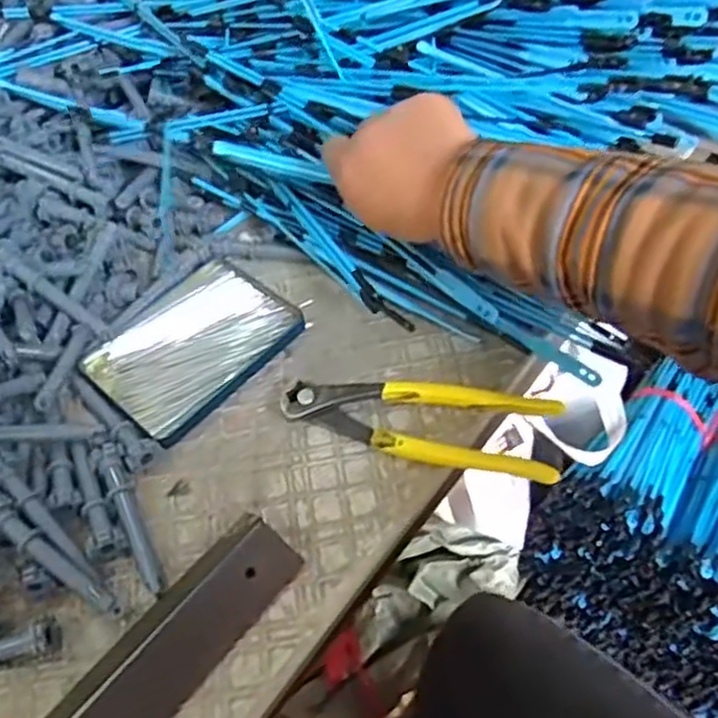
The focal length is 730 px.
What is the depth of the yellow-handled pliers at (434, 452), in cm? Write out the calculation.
Edge pixels: (283, 396), (560, 478)
True span across the view ≈ 17.4 cm
Span in pixels = √((560 - 283)² + (478 - 396)²) = 289 px
Depth = focal length × true span / span in pixels = 730 × 17.4 / 289 = 44.0 cm
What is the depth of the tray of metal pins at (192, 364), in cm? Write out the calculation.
Edge pixels: (117, 409), (262, 283)
True span across the view ≈ 13.0 cm
Span in pixels = √((262 - 117)² + (409 - 283)²) = 192 px
Depth = focal length × true span / span in pixels = 730 × 13.0 / 192 = 49.4 cm
